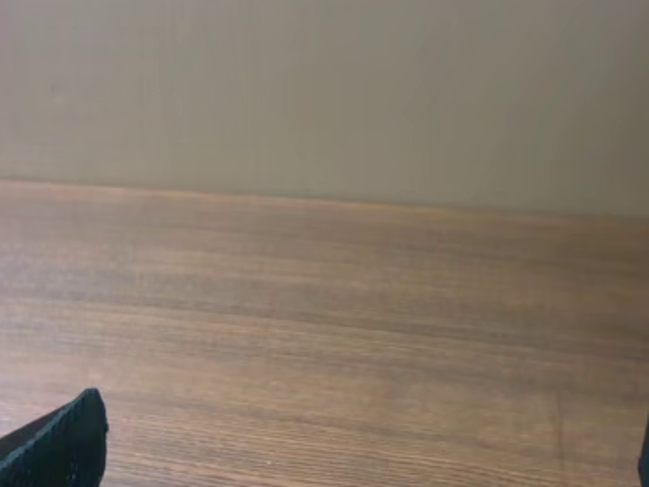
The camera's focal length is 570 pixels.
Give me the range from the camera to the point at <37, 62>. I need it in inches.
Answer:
25.7in
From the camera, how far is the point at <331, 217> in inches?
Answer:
23.7in
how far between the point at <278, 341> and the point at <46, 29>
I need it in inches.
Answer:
17.8in
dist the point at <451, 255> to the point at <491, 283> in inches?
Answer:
2.2in
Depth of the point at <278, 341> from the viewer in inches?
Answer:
16.6in
